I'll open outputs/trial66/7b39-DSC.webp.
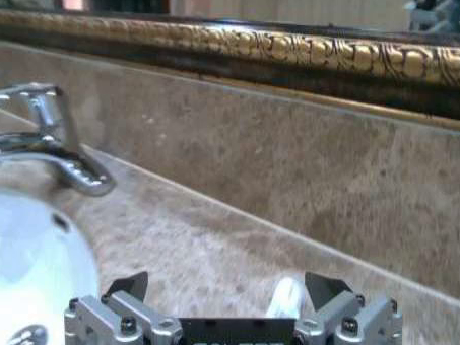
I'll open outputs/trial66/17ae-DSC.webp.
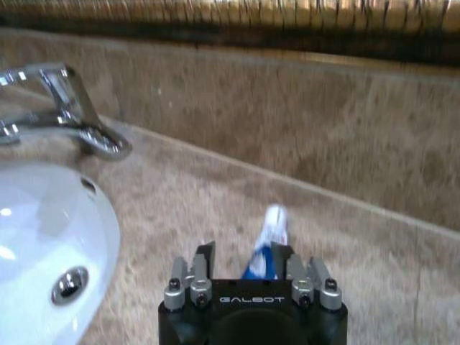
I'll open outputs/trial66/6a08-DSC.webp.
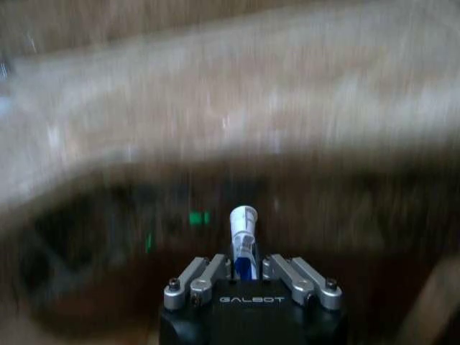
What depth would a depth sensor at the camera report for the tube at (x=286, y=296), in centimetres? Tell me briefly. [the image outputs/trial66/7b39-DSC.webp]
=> Depth: 29.6 centimetres.
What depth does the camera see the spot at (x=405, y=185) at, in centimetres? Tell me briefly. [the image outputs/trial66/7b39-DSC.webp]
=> Roughly 31.7 centimetres.
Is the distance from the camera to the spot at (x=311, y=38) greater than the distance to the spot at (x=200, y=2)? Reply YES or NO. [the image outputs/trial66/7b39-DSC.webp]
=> NO
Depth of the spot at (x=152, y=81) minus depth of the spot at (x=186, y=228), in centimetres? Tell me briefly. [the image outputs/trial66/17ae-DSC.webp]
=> It's 10.0 centimetres deeper.
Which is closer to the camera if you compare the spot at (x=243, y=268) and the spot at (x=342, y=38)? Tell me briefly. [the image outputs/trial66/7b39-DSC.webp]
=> Closer: the spot at (x=342, y=38)
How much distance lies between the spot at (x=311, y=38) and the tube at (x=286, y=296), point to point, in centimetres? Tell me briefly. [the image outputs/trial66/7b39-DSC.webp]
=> My estimate is 17.8 centimetres.
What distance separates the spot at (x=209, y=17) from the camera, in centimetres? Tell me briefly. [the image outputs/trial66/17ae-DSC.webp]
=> It's about 28.2 centimetres away.
